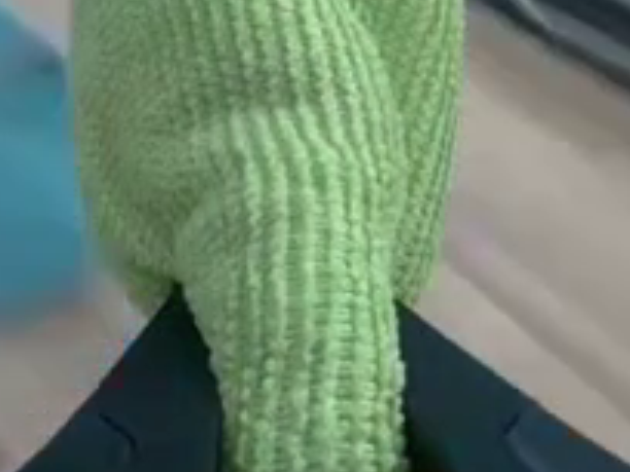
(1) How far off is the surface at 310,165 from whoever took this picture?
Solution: 93 mm
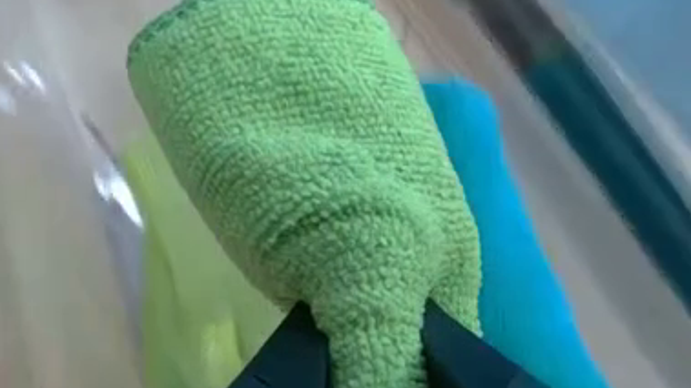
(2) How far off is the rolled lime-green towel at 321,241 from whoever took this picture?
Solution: 93 mm
